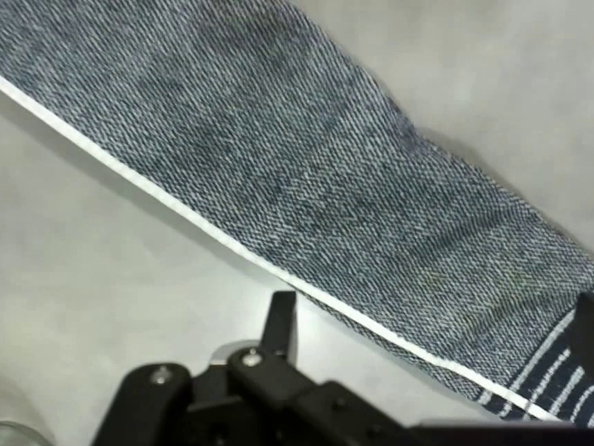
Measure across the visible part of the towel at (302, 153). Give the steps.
Real size ≈ 15.2 cm
Edges: (237, 252), (360, 67)
Size in pixels = √((360 - 237)² + (252 - 67)²) = 222 px
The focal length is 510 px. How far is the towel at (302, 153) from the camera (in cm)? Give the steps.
Depth = focal length · real size / size in pixels = 510 · 15.2 / 222 = 34.9 cm
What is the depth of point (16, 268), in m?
0.363
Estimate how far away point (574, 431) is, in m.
0.095
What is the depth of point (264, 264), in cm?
36.1
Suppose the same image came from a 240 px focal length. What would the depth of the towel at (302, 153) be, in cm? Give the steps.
Depth = focal length · real size / size in pixels = 240 · 15.2 / 222 = 16.4 cm
